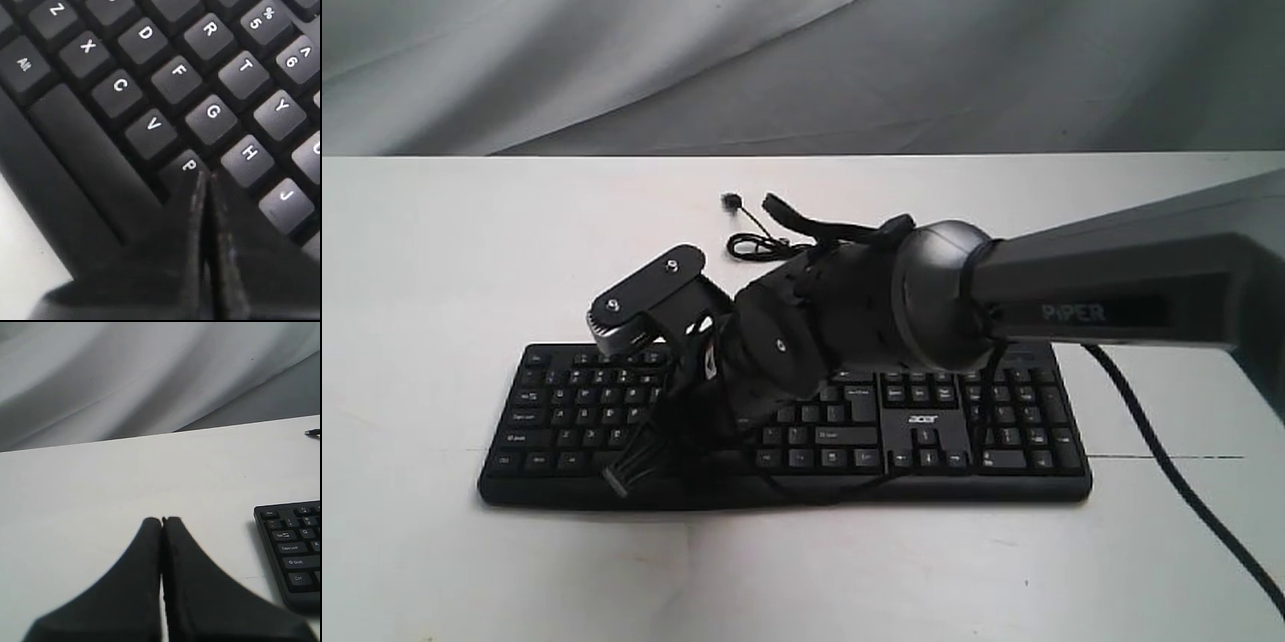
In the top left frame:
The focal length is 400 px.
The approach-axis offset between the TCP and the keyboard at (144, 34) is 4.7 cm.
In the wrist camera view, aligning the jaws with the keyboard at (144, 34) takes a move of 2.2 cm to the left and 4.7 cm up.
